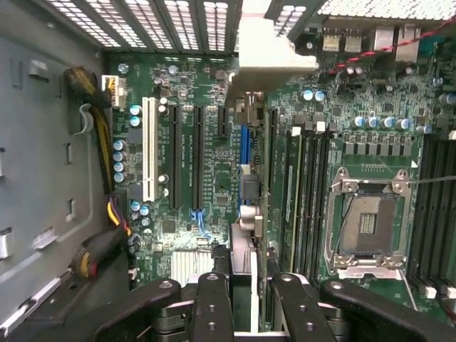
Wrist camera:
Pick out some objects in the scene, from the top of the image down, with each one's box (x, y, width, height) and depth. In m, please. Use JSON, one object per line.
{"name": "green motherboard", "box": [109, 44, 345, 262], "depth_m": 0.249}
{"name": "blue capacitor", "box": [314, 90, 11, 12], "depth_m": 0.235}
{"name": "blue capacitor", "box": [301, 90, 13, 11], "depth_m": 0.234}
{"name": "white PCI slot", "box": [142, 98, 16, 104], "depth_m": 0.225}
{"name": "black PCIe slot", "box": [169, 105, 13, 104], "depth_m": 0.232}
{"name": "blue capacitor", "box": [130, 105, 12, 10], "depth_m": 0.230}
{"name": "black PCIe slot", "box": [192, 107, 12, 103], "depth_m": 0.245}
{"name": "black RAM slot", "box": [217, 107, 11, 31], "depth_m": 0.232}
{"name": "black PCIe slot", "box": [268, 109, 10, 81], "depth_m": 0.235}
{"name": "blue capacitor", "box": [351, 116, 14, 12], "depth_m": 0.237}
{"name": "blue capacitor", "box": [130, 116, 11, 12], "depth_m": 0.231}
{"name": "blue capacitor", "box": [380, 117, 14, 12], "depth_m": 0.238}
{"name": "blue capacitor", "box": [365, 117, 13, 11], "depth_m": 0.238}
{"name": "blue capacitor", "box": [395, 119, 15, 11], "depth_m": 0.239}
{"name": "blue capacitor", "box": [113, 140, 13, 11], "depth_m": 0.234}
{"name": "blue capacitor", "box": [113, 162, 12, 10], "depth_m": 0.236}
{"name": "blue capacitor", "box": [113, 172, 13, 11], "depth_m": 0.237}
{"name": "blue capacitor", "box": [130, 200, 11, 12], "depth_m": 0.241}
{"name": "blue capacitor", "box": [140, 204, 10, 12], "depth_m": 0.243}

